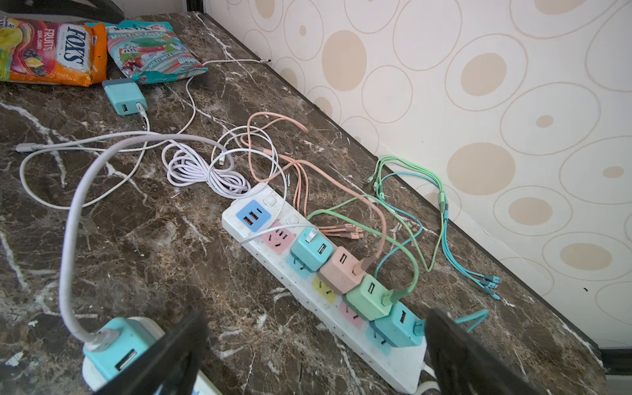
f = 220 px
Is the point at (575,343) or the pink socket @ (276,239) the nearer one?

The pink socket @ (276,239)

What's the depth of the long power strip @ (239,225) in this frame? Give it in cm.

27.8 centimeters

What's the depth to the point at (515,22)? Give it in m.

0.301 meters

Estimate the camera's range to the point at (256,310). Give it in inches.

10.4 inches

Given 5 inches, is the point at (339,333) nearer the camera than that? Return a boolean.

False

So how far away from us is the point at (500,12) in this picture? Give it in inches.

11.9 inches

